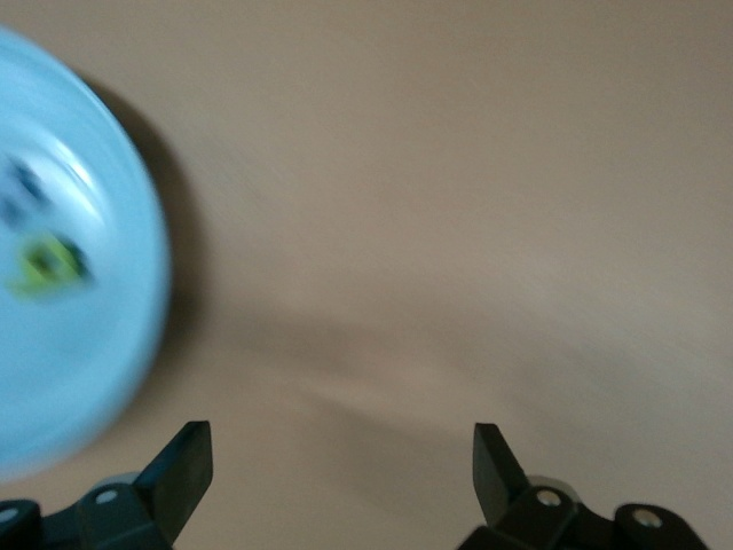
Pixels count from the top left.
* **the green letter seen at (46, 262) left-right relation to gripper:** left
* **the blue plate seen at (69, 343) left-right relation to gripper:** left
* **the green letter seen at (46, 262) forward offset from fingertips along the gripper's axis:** 5 centimeters
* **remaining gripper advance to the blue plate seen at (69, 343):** 5 centimeters
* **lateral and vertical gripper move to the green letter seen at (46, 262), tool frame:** left: 14 centimeters / up: 7 centimeters
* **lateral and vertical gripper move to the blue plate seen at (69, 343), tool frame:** left: 13 centimeters / up: 3 centimeters
